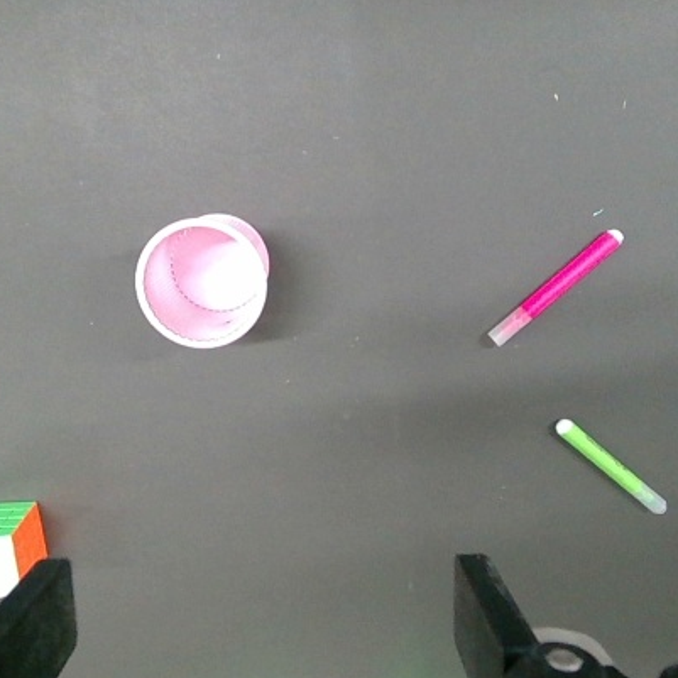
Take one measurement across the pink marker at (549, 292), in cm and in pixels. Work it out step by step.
Real size ≈ 13.5 cm
Edges: (493, 341), (620, 232)
Size in pixels = √((620 - 493)² + (341 - 232)²) = 167 px
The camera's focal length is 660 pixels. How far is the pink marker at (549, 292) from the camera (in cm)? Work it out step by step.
Depth = focal length · real size / size in pixels = 660 · 13.5 / 167 = 53.4 cm
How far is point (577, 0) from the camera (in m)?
0.492
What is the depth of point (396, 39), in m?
0.499
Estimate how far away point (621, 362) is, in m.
0.570
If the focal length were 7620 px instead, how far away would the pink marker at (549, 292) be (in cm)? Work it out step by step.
Depth = focal length · real size / size in pixels = 7620 · 13.5 / 167 = 616.0 cm
